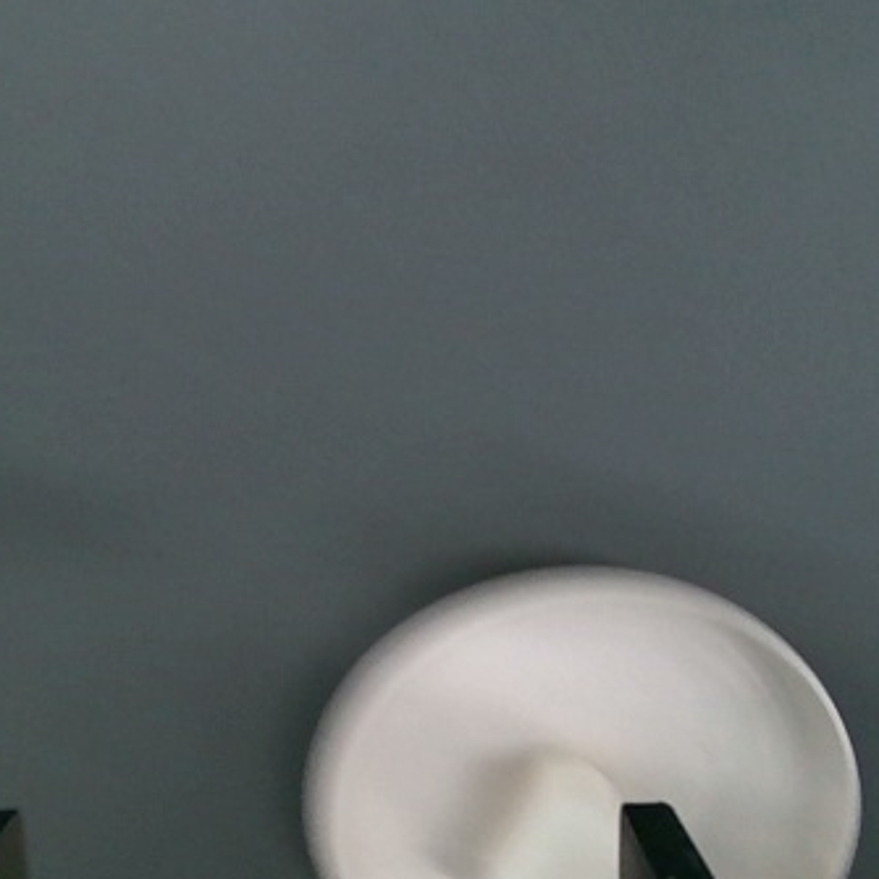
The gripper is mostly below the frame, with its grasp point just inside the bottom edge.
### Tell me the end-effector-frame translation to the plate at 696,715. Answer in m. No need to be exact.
Right by 0.13 m, then down by 0.04 m, then forward by 0.22 m.

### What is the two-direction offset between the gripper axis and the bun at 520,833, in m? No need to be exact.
Right by 0.06 m, then down by 0.09 m.

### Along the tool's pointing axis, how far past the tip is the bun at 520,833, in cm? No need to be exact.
23 cm.

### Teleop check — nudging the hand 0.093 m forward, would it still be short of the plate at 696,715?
Yes.

